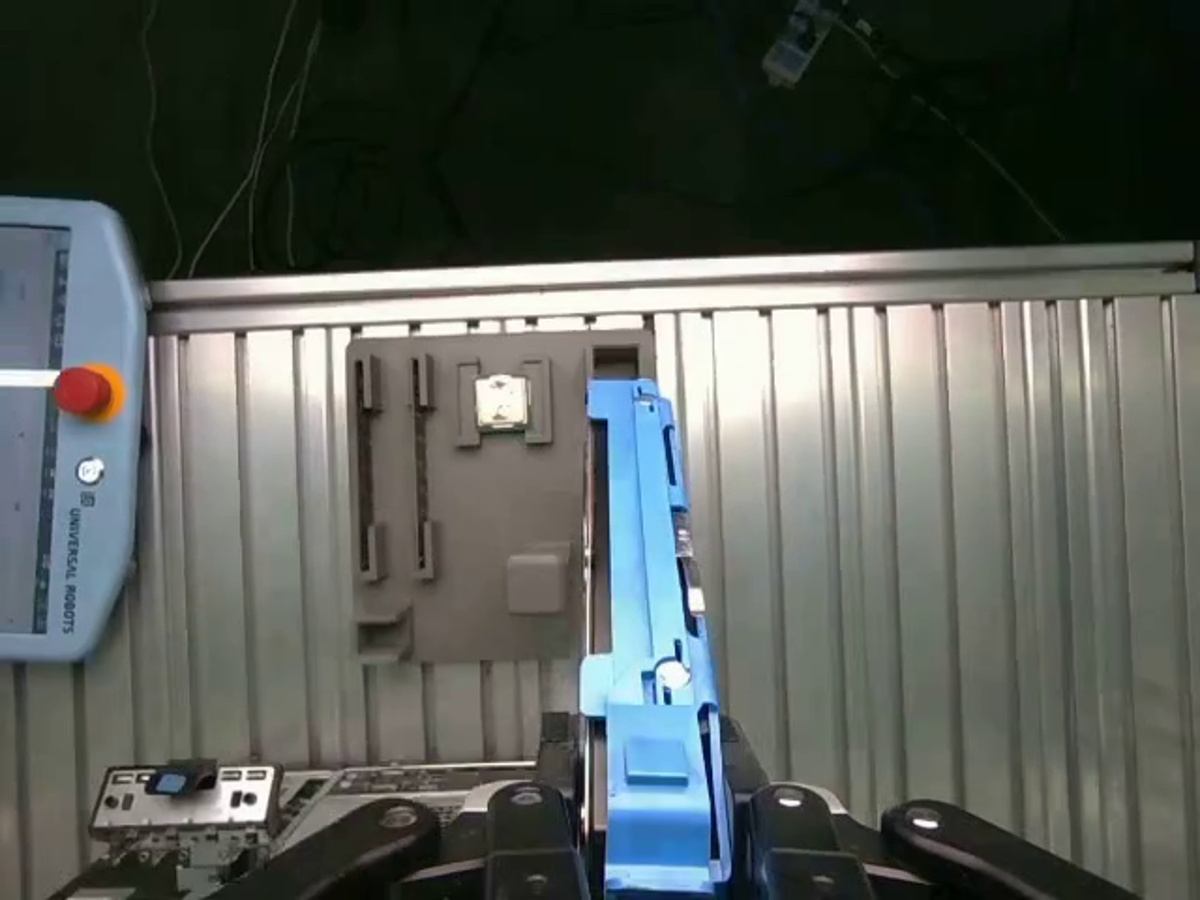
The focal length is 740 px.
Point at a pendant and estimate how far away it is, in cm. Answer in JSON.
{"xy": [45, 434], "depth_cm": 46.8}
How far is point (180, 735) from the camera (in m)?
0.501
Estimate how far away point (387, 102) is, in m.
1.350
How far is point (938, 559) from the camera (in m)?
0.507
